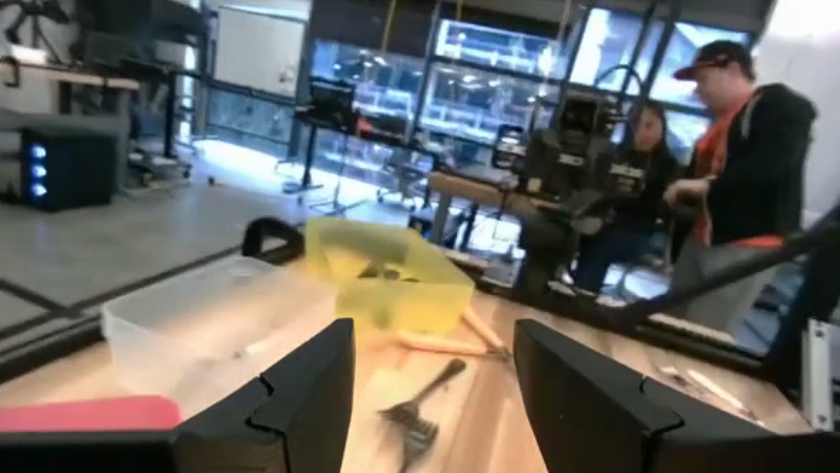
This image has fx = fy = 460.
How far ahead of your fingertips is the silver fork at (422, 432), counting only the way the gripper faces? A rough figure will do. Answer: 0.22 m forward.
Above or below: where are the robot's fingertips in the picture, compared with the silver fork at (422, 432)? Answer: The robot's fingertips appear above the silver fork at (422, 432) in the picture.
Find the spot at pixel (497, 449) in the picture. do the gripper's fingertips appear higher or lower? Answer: In the picture, the gripper's fingertips appear higher than the spot at pixel (497, 449).
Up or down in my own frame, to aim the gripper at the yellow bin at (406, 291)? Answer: Go down.
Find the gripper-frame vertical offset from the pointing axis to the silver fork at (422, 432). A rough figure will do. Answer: Offset is 0.22 m down.
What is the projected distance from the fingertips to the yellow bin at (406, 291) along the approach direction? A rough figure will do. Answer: Around 0.41 m forward.
